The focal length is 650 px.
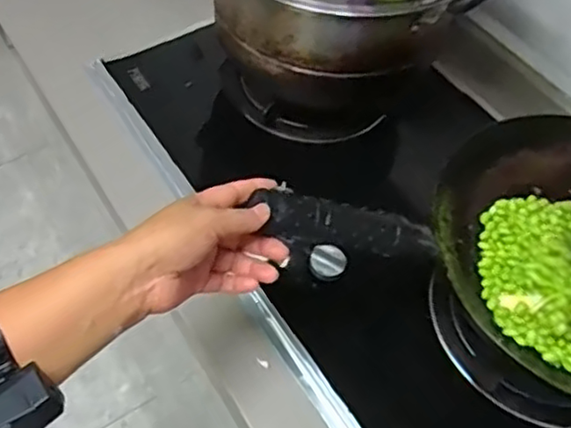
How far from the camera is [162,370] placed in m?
1.43

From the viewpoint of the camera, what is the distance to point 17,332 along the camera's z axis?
40.0 cm

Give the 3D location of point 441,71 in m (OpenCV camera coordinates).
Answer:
(0.208, -0.195, 0.898)

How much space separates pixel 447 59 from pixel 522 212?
0.831 ft

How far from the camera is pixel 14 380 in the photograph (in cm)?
37.4

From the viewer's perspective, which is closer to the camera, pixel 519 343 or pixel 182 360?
pixel 519 343

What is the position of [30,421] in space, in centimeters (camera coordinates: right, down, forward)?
(-14.8, 12.0, 36.7)

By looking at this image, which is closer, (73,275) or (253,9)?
(73,275)

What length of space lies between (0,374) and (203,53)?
71.5 centimetres

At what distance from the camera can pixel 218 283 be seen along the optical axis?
1.723ft

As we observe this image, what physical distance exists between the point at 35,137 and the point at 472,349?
1.37 m

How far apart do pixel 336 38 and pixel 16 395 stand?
501 mm

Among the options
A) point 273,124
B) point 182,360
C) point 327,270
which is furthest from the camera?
point 182,360

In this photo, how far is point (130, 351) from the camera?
56.59 inches

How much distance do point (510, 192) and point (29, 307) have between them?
0.54 metres

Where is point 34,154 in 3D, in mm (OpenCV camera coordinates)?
(-691, -164, 1698)

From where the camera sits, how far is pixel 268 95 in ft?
2.70

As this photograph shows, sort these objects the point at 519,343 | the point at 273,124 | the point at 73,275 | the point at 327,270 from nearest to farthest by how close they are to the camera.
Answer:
the point at 73,275
the point at 519,343
the point at 327,270
the point at 273,124

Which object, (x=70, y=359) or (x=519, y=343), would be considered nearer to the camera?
(x=70, y=359)

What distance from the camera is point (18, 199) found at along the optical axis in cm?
161.0

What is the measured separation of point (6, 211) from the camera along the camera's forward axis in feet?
5.27

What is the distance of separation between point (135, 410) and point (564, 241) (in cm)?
100.0

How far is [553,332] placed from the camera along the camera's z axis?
65.9 cm
